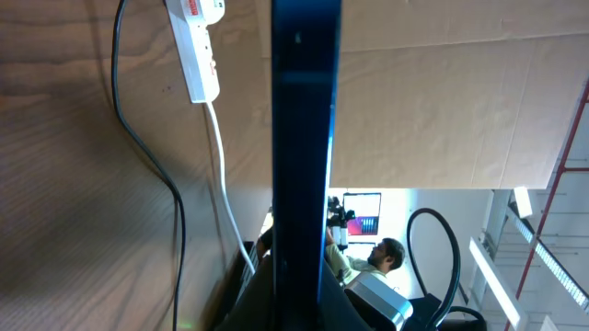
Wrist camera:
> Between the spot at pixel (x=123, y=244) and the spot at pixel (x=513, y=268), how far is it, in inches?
It's about 186.6 inches.
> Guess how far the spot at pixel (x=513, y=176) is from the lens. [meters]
Looks like 0.841 meters.
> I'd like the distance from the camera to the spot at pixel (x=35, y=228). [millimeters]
Depth: 204 millimeters.
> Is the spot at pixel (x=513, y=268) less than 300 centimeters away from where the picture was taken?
nope
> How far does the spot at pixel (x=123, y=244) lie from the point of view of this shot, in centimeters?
Its depth is about 28.7 centimeters.
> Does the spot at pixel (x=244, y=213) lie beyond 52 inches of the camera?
nope
